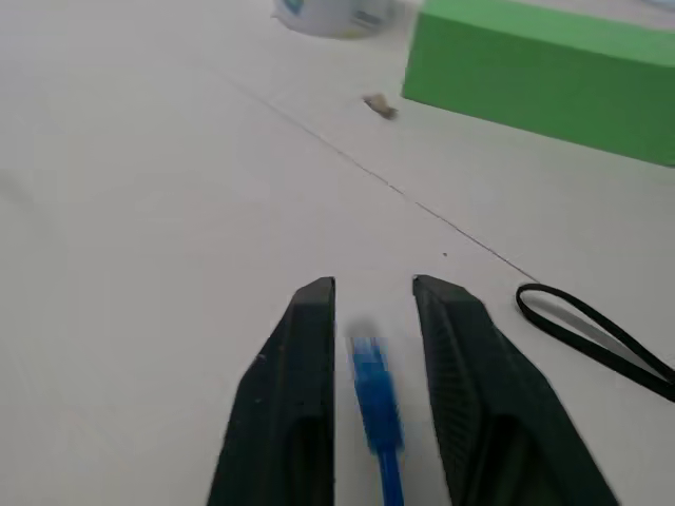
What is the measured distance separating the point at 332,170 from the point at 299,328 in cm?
16.2

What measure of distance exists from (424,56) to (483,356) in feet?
0.759

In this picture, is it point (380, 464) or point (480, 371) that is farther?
point (380, 464)

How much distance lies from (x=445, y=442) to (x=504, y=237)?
14.3 cm

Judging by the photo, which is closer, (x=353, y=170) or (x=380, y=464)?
(x=380, y=464)

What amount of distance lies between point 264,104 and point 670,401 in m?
0.246

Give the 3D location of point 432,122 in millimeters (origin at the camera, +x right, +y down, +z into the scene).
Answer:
(64, -82, 262)

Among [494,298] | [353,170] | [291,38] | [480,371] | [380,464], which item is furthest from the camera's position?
[291,38]

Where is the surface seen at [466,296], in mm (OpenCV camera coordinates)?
(26, 8, 80)

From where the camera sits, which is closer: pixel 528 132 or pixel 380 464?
pixel 380 464

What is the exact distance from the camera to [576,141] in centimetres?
25.9

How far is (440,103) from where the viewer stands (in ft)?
0.885

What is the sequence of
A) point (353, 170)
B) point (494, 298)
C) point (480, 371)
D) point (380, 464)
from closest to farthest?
point (480, 371) < point (380, 464) < point (494, 298) < point (353, 170)

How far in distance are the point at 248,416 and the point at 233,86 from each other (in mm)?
253

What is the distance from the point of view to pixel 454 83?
0.257m

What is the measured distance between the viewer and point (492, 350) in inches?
2.63

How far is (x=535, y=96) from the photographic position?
247mm

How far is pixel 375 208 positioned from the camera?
20.5 centimetres

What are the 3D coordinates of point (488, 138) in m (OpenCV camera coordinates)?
(0.097, -0.071, 0.256)

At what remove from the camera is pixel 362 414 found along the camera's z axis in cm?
12.2

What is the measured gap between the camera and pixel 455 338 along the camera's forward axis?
0.069m

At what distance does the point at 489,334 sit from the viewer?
0.070 meters
